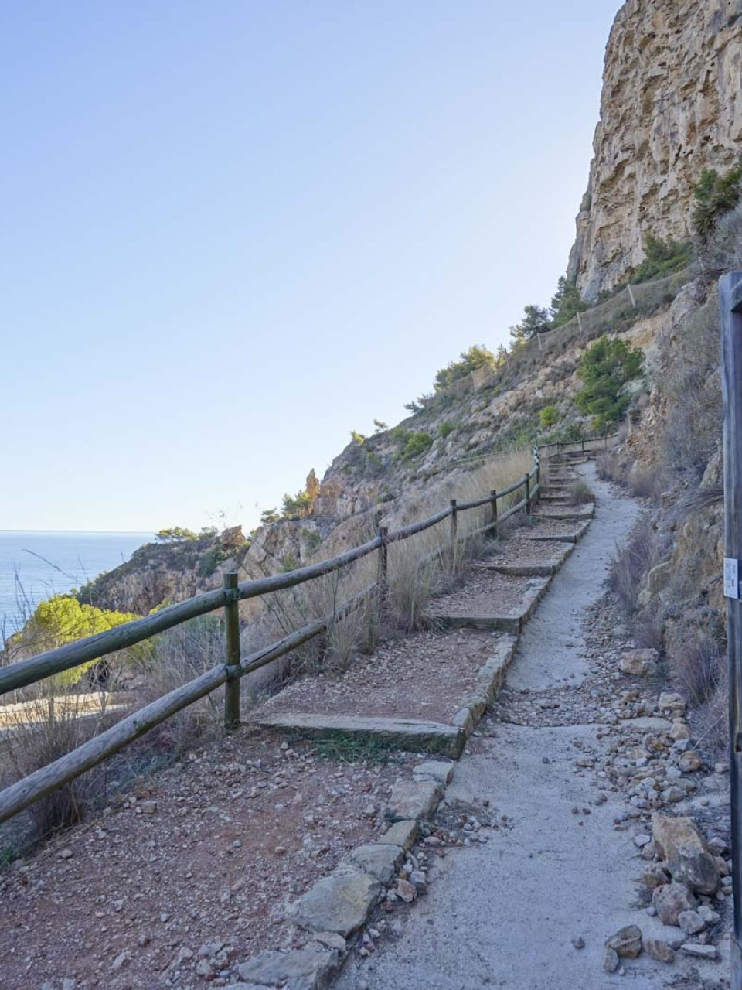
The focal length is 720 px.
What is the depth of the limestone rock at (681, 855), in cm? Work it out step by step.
Edges: (657, 814), (711, 895)
True size: about 36.4 cm
Apparent size = sqrt((711 - 657)^2 + (895 - 814)^2) = 97 px
Distance = focal length * true size / apparent size = 720 * 36.4 / 97 = 270.2 cm
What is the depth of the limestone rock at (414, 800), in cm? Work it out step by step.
Edges: (388, 799), (441, 799)
True size: about 24.6 cm
Apparent size = 441 - 388 = 53 px
Distance = focal length * true size / apparent size = 720 * 24.6 / 53 = 334.2 cm
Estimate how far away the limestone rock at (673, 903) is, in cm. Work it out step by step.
Edges: (651, 903), (695, 903)
True size: about 15.5 cm
Apparent size = 695 - 651 = 44 px
Distance = focal length * true size / apparent size = 720 * 15.5 / 44 = 253.6 cm
